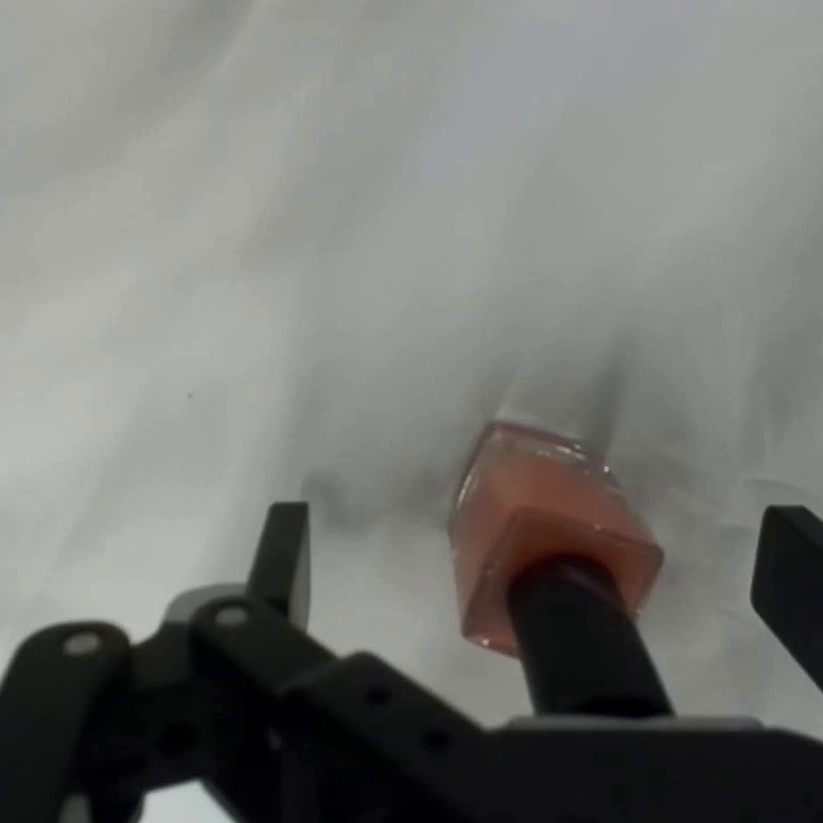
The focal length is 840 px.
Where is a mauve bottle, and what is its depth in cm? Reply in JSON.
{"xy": [538, 501], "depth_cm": 14.5}
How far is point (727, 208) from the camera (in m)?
0.161
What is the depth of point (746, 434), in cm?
17.4
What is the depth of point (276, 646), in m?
0.108
